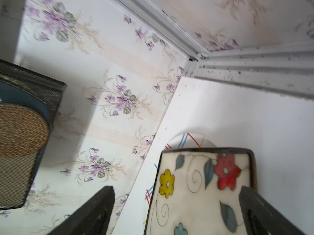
can u tell if the square floral plate seen at 201,185 is left or right of gripper right
What's the depth to the square floral plate seen at 201,185 (cm)? A rough figure will do. 19 cm
